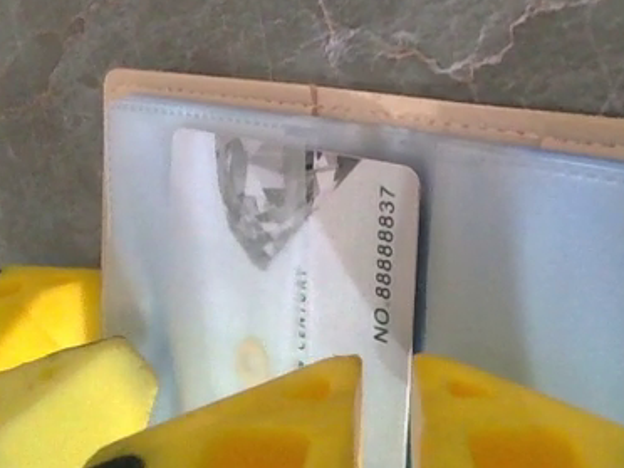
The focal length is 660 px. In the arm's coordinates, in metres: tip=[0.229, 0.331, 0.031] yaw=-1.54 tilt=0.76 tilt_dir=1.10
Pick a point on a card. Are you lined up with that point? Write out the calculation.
Card: pixel (292, 237)
Where the gripper would land, going straight down: (408, 376)
Offset right in the image ≈ -0.022 m
Offset up in the image ≈ 0.018 m
Image right, in the arm's axes = (cos(yaw), sin(yaw)) = (cos(-1.54), sin(-1.54)) = (0.031, -1.000)
Image up, in the arm's axes = (-sin(yaw), cos(yaw)) = (1.000, 0.031)
Move = offset right × image right + offset up × image up = -0.022 × (0.031, -1.000) + 0.018 × (1.000, 0.031) = (0.017, 0.023) m
Goal = tip + move = (0.229, 0.331) + (0.017, 0.023) = (0.246, 0.354) m
Distance to move = √(0.017² + 0.023²) = 0.029 m
Lined up (within 0.02 m)? 0.029 ≥ 0.02, so no
